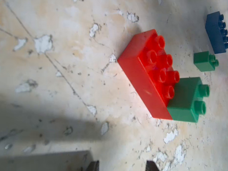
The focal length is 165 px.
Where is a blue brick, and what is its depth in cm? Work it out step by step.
Location: (214, 33)
Opposite edges: (212, 13), (222, 53)
Size in the image = √((222 − 212)² + (53 − 13)²) = 41 px
Physical size ≈ 7.2 cm
Distance from the camera = focal length × physical size / size in the image = 165 × 7.2 / 41 = 29.0 cm
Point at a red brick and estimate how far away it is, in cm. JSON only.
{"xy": [145, 73], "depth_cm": 11.1}
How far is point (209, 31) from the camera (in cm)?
28.1
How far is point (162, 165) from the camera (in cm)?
15.2
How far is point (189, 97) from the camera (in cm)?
12.0
